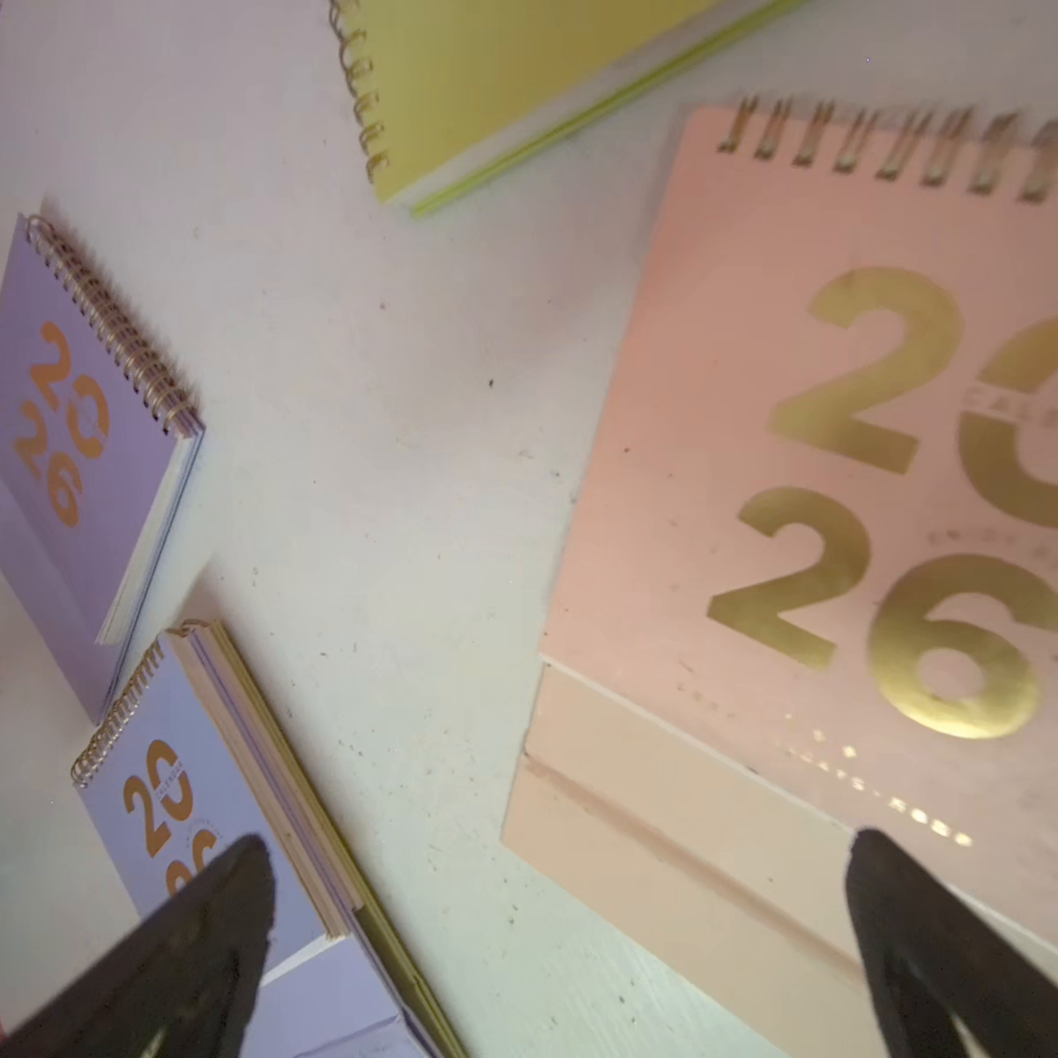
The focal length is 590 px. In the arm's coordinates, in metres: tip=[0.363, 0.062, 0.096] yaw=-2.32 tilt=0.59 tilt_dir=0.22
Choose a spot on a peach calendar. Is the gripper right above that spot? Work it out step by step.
Peach calendar: at (985, 510)
Spot straight below the gripper: (712, 680)
Gap right in the picture ≈ 0.059 m
Gap up in the picture ≈ 0.050 m
Picture right, in the arm's axes = (cos(yaw), sin(yaw)) = (cos(-2.32), sin(-2.32)) = (-0.681, -0.732)
Picture up, in the arm's axes = (-sin(yaw), cos(yaw)) = (0.732, -0.681)
Move = gap right × picture right + gap up × picture up = 0.059 × (-0.681, -0.732) + 0.050 × (0.732, -0.681) = (-0.004, -0.077) m
Goal = tip + move = (0.363, 0.062) + (-0.004, -0.077) = (0.359, -0.015) m
Distance to move = √((-0.004)² + (-0.077)²) = 0.077 m
Lined up (within 0.02 m)? 0.077 ≥ 0.02, so no
